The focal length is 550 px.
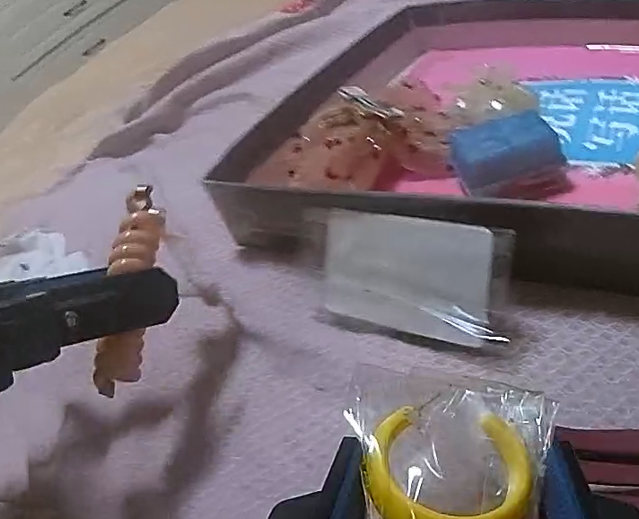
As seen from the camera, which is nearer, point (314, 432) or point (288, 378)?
point (314, 432)

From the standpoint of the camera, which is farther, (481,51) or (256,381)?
(481,51)

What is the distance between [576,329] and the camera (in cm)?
16.5

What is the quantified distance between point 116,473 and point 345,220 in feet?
0.450

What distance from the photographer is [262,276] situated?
0.834 ft

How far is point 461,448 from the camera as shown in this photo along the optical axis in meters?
0.115

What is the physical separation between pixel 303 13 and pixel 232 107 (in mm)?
180

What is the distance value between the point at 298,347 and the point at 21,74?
89.75 inches

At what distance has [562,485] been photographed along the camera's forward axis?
0.090 m

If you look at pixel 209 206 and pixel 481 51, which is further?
pixel 481 51

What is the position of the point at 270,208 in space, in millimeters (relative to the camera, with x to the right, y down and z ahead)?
(-22, -22, 239)

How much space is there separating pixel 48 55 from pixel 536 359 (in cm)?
240.6

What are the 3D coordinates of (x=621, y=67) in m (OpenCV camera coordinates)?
(0.173, -0.121, 0.281)

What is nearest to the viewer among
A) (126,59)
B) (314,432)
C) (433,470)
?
(433,470)

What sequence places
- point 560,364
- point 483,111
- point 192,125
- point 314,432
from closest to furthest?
point 560,364
point 314,432
point 483,111
point 192,125

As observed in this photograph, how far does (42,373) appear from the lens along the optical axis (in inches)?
11.26

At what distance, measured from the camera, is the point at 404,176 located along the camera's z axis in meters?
0.262

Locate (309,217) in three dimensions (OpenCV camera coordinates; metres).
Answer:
(-0.004, -0.017, 0.227)

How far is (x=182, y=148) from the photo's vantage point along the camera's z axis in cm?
42.3

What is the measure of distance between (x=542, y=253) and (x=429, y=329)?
47mm

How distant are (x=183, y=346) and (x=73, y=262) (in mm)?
175

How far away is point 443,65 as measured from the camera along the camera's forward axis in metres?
0.359

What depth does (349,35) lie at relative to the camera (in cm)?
44.8
